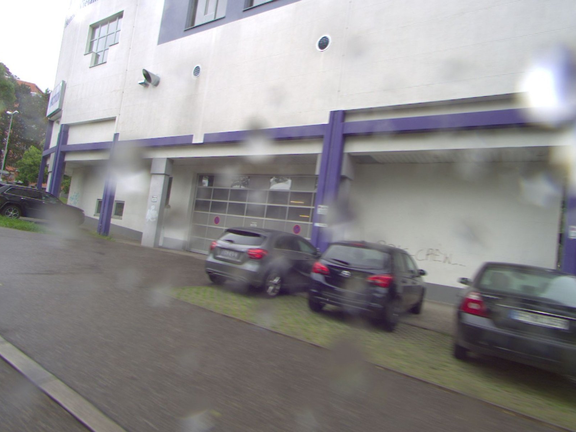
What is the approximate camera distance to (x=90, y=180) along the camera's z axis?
83.5 ft

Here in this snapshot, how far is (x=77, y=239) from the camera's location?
51.0 ft

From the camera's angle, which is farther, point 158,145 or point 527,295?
point 158,145

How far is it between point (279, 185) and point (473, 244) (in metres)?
13.4

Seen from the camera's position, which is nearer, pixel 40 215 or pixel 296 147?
pixel 296 147

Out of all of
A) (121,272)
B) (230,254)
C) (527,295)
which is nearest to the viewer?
(527,295)

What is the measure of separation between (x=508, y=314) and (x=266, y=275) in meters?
4.42

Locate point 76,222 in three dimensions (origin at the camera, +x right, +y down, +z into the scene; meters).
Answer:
(-12.02, 0.36, 20.14)

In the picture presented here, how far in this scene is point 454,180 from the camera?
39.7 feet

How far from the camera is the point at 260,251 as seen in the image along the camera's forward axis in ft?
24.7

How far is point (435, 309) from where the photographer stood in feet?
31.7

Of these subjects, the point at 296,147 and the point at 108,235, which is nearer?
the point at 296,147

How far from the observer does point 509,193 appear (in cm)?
1115

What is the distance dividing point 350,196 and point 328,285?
796 cm

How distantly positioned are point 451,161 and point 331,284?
783 cm

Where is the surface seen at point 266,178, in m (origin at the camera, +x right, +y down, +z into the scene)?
(-1.01, -1.73, 17.01)

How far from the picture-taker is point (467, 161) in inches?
466

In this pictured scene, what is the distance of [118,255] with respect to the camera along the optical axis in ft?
39.0

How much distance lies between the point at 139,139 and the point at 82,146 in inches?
231

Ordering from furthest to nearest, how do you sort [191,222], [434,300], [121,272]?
[191,222] > [434,300] > [121,272]

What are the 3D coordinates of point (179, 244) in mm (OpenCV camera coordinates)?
(-5902, 1504, 19234)

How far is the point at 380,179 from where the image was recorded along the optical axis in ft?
44.3

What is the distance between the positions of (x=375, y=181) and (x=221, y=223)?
27.5 feet
